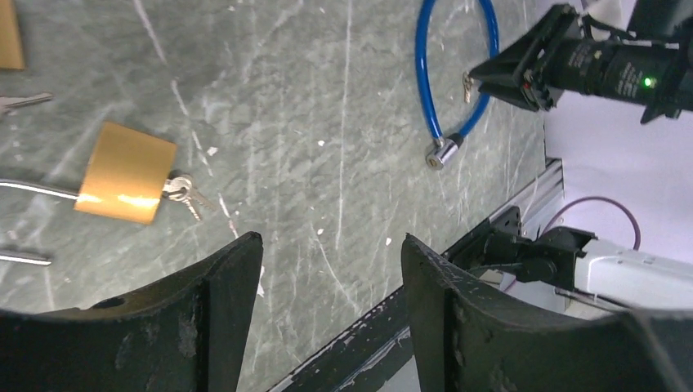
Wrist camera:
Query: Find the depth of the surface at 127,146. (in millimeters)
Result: 252 mm
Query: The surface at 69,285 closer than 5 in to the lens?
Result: no
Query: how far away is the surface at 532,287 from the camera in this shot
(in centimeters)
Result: 73.0 cm
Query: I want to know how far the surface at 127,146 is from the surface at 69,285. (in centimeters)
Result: 11.2 cm
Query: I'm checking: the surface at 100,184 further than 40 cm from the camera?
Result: no
